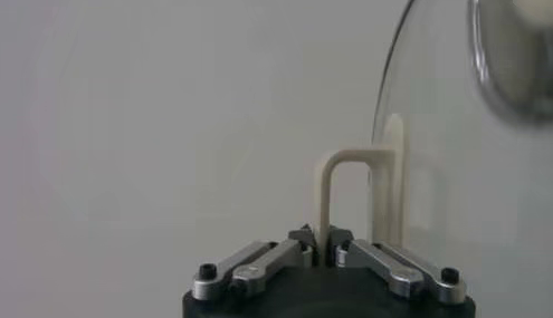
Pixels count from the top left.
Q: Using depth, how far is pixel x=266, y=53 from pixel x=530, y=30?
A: around 36.2 centimetres
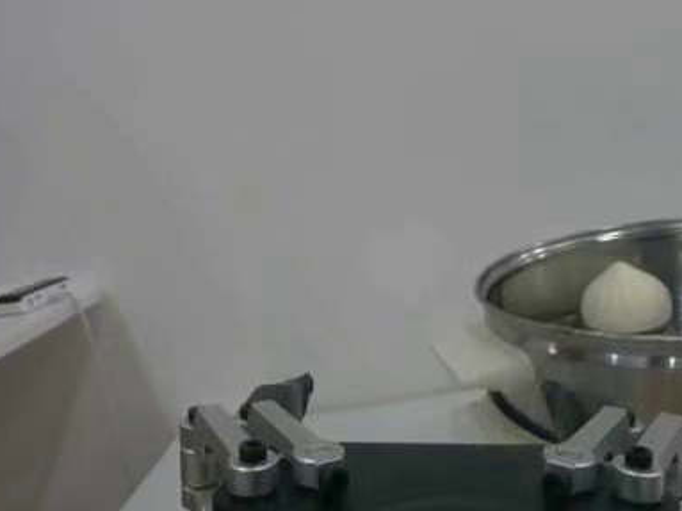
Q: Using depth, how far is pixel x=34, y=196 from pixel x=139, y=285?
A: around 16.6 centimetres
